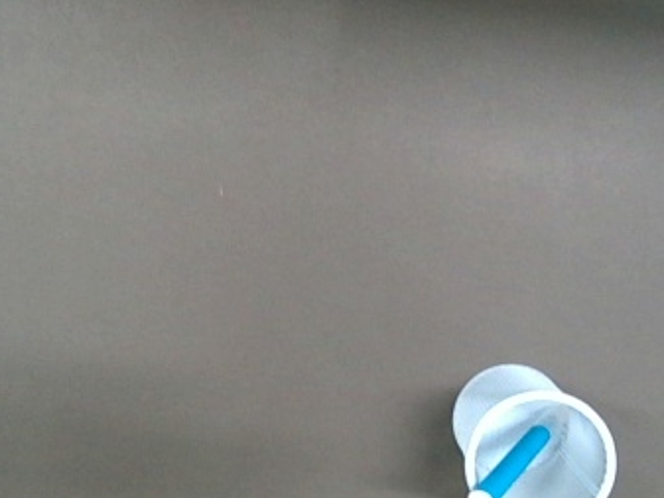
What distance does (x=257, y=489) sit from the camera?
0.559 m

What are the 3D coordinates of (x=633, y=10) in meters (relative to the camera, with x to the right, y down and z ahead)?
(0.207, -0.164, 0.528)

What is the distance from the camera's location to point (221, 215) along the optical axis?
21.52 inches

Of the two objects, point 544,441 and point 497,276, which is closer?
point 544,441

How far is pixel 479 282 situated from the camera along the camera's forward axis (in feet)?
1.783

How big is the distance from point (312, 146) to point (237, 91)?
65 millimetres

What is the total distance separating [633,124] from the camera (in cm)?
53.3

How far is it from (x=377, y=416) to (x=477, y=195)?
17.4 centimetres

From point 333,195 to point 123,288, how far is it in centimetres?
16.7

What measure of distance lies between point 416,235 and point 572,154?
122 mm

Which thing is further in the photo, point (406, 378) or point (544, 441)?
point (406, 378)

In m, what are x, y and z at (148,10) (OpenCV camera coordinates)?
(-0.129, -0.167, 0.539)

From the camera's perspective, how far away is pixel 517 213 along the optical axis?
1.770 ft

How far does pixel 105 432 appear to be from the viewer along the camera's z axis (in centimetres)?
56.0

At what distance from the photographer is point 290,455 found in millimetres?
557

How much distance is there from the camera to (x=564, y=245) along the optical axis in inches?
21.26

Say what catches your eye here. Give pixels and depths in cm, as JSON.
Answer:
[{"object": "blue cup", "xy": [536, 457], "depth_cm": 52.0}]
